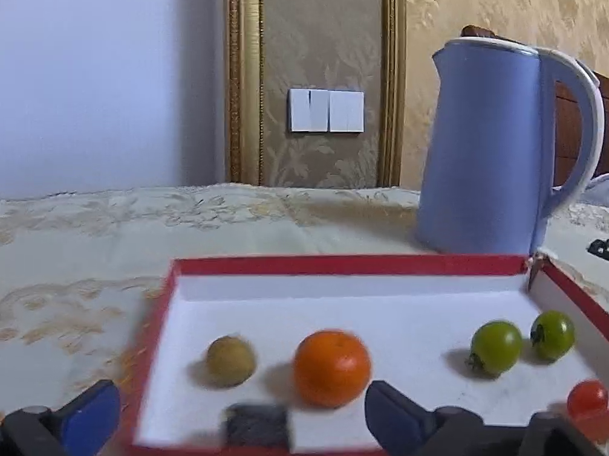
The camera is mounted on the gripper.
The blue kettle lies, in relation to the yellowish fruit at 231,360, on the right side of it in the image.
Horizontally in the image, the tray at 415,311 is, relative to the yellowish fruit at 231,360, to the right.
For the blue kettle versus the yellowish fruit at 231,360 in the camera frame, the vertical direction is up.
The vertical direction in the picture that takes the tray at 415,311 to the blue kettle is up.
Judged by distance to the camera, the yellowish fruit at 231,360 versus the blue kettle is closer.
